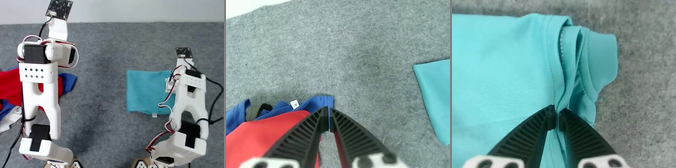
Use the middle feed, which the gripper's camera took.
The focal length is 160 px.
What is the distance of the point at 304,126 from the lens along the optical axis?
0.106m

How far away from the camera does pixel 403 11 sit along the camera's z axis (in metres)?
0.343

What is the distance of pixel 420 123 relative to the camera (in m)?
0.295

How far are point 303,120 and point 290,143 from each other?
0.023m

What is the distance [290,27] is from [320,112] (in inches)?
11.46

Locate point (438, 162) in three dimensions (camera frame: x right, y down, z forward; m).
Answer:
(0.180, 0.139, 0.279)

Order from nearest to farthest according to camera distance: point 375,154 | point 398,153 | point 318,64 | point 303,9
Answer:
point 375,154 → point 398,153 → point 318,64 → point 303,9

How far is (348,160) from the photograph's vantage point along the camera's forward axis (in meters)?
0.078

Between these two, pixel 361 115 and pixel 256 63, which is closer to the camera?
pixel 361 115

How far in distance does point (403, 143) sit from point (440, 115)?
85 millimetres

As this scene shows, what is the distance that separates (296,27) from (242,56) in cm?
13.5

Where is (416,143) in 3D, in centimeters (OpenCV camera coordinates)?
(14.3, 10.8, 28.9)

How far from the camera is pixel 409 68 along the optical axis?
317 millimetres

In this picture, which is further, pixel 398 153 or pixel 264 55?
pixel 264 55

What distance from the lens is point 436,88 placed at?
301 millimetres

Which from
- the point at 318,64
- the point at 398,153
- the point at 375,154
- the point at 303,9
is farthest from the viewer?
the point at 303,9

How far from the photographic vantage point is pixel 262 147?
0.694 feet

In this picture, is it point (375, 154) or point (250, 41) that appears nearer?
point (375, 154)

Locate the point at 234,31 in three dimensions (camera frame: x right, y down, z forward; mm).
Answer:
(-239, -124, 369)

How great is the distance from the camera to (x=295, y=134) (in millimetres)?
97

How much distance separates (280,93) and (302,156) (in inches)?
10.60

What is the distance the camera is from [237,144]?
198mm

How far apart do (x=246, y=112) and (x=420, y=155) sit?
12.30 inches
